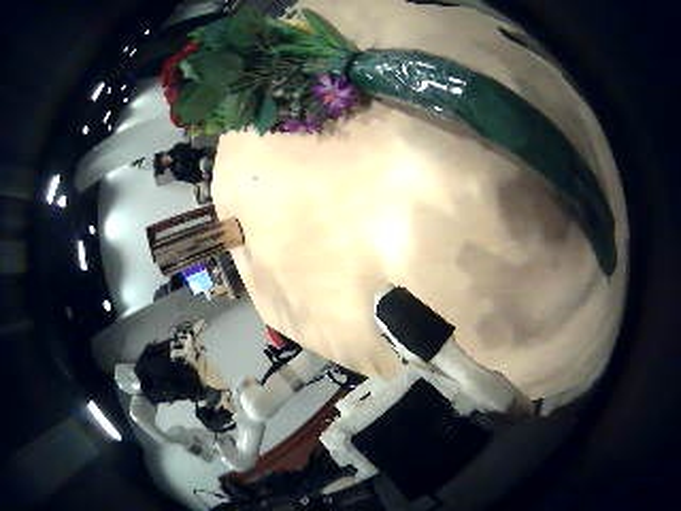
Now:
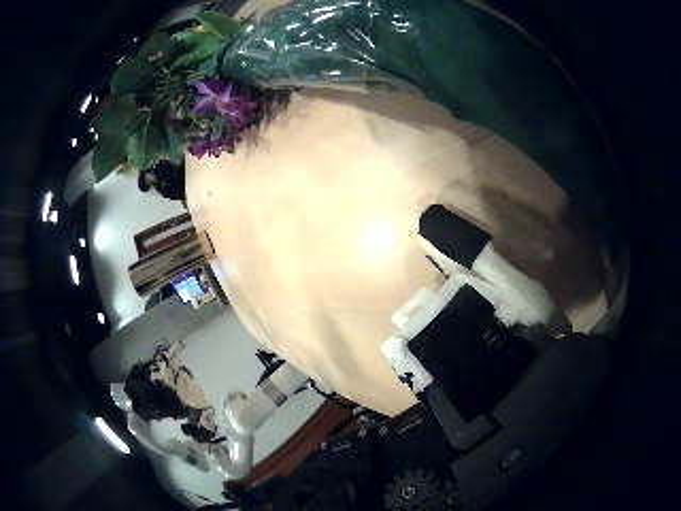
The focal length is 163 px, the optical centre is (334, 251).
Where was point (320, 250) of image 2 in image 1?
[385, 216]
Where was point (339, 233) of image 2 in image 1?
[404, 202]
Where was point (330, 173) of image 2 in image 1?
[402, 160]
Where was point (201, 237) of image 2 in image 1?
[228, 224]
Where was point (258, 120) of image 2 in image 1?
[339, 115]
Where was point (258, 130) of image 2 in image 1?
[336, 123]
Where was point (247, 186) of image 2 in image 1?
[313, 168]
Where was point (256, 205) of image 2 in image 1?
[321, 184]
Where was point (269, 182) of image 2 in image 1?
[341, 164]
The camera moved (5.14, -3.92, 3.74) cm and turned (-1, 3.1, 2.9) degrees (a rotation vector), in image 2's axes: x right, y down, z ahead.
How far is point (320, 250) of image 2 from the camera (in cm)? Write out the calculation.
Match in image 1: (385, 216)
Lens distortion: small
Without the rotation = (385, 216) rotated by (1, -3.1, -2.9) degrees = (374, 211)
Shift in x = 374 - 320 = 54 px
Pixels from centre = 374 - 334 = 40 px
Depth = (focal length * move right - pixels from centre * move ahead) / shift = (163 * 5.14 - 40 * 3.74) / 54 = (837.82 - 149.6) / 54 = 688.22 / 54 = 12.7 cm
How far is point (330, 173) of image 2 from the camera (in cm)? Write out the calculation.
Match in image 1: (402, 160)
Lens distortion: too large to triangulate
Estimated depth ~ 9.1 cm
